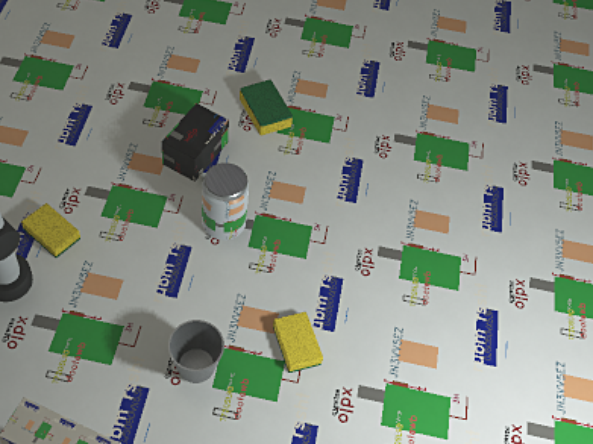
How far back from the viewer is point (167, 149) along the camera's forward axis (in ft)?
5.147

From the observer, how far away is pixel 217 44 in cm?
181.8

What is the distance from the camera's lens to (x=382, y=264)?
154.2 cm

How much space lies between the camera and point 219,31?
1842 mm

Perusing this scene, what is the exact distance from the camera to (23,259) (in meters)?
1.431

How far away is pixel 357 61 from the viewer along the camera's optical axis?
6.003 feet

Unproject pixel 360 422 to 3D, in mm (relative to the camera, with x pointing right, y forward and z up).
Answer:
(103, 1369, -325)

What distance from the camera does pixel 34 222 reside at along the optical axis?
4.878 feet

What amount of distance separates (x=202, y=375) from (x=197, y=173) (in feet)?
1.414

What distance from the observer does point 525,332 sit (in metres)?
1.493

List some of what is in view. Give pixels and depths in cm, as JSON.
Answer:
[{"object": "sponge", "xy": [298, 341], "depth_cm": 140.8}, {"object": "cup", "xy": [196, 349], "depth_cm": 140.6}]

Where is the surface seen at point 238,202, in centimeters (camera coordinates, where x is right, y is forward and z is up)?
(-10.0, 144.4, 3.5)
